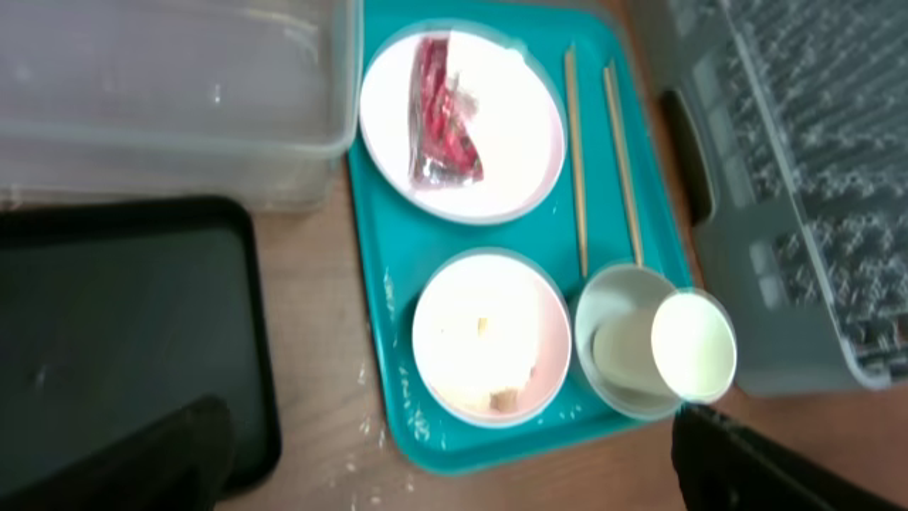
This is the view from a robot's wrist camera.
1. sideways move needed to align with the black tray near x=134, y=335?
left: 8 inches
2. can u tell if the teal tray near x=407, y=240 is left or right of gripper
left
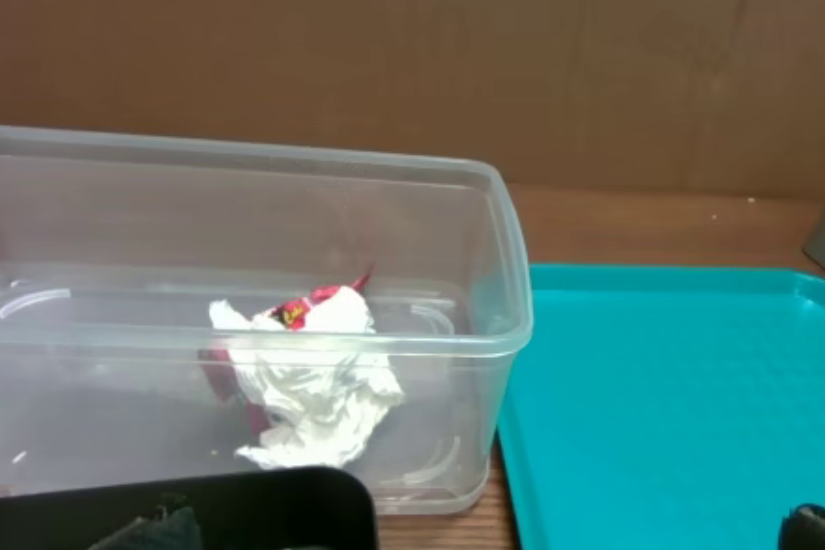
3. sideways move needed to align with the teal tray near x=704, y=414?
right: 5 inches
